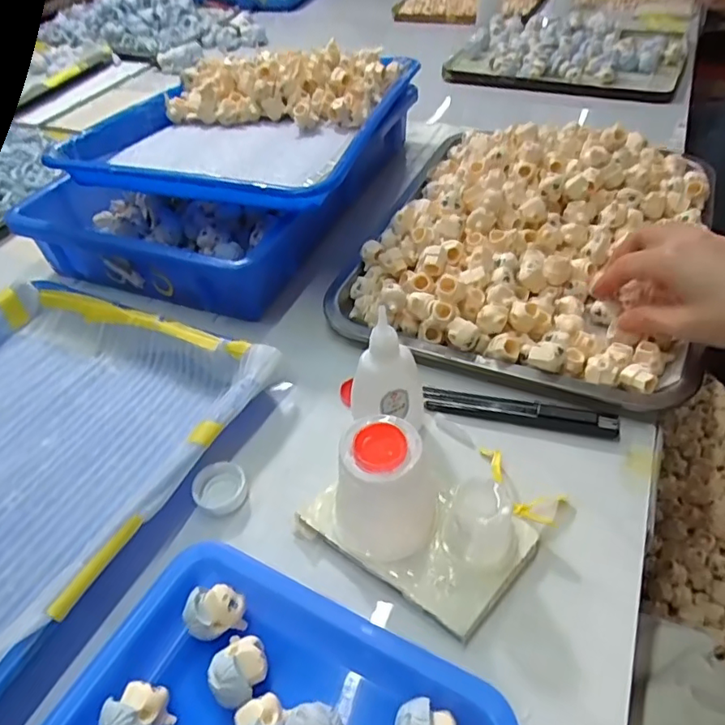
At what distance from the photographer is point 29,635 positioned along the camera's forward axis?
247mm

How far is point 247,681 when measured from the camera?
0.24 m

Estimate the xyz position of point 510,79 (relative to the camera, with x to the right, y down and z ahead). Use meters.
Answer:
(0.194, -0.371, 0.723)

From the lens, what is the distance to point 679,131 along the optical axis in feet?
2.41

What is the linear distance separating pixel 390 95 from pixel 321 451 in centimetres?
34.2

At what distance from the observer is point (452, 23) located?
916 mm

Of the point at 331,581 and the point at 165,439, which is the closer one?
the point at 331,581

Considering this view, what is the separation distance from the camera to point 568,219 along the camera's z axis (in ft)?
1.47

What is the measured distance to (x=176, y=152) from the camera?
489 mm

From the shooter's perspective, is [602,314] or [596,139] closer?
[602,314]

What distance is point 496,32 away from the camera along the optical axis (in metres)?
0.81

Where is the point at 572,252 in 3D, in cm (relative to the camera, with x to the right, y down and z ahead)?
(16.7, -8.8, 44.0)

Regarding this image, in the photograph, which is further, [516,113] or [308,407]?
[516,113]

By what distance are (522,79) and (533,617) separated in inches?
26.61

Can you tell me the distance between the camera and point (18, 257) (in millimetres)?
525

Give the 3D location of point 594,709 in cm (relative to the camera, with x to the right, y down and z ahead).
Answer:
(10.1, 15.1, 23.9)

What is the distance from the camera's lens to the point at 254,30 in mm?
918

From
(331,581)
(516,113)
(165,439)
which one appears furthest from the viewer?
(516,113)

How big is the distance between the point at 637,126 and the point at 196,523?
74.9cm

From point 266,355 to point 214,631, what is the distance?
173mm

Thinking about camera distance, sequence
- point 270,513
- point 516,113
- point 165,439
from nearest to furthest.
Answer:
point 270,513 → point 165,439 → point 516,113

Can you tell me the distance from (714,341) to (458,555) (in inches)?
7.50

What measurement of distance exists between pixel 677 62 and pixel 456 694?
0.82m
